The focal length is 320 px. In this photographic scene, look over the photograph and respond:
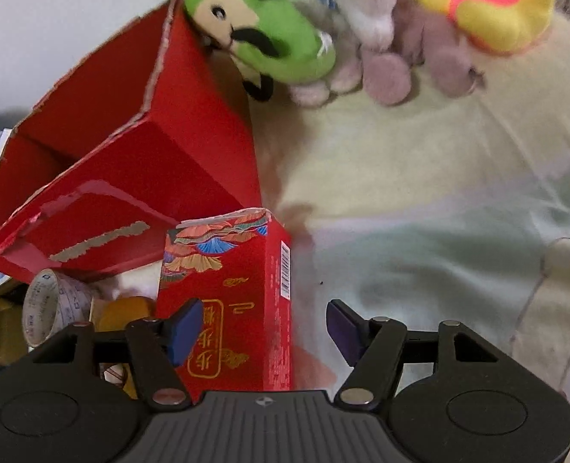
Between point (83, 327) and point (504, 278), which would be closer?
point (83, 327)

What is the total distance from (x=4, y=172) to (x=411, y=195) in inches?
17.37

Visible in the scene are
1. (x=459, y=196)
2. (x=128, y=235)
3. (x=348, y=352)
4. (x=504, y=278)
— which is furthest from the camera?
(x=128, y=235)

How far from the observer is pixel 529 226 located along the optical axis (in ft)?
0.527

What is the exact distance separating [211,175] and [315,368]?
135 mm

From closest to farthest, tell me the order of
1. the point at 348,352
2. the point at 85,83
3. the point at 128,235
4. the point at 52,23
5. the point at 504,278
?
the point at 348,352, the point at 504,278, the point at 128,235, the point at 85,83, the point at 52,23

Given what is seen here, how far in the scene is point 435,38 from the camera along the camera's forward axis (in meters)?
0.205

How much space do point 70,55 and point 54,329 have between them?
2.314 ft

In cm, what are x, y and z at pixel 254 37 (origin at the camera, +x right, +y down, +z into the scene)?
(-1.9, -13.5, 19.3)

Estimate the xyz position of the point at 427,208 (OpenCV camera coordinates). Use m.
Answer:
(0.095, -0.015, 0.197)

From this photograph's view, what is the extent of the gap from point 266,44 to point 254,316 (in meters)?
0.176

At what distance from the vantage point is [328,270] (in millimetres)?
207

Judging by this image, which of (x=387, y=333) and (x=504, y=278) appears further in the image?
(x=504, y=278)

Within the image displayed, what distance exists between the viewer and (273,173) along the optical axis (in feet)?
0.847

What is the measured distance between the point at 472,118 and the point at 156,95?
0.728 feet

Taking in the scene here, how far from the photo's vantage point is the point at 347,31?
23.7 centimetres

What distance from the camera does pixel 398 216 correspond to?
0.665 feet

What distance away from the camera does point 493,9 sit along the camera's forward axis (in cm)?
16.8

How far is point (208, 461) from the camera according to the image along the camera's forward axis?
40 mm

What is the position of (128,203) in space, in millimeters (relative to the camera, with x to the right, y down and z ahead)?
(-100, -18, 187)

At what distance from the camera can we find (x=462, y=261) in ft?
0.567

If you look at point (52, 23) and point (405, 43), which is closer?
point (405, 43)

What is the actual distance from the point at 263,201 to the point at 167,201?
8.2 centimetres
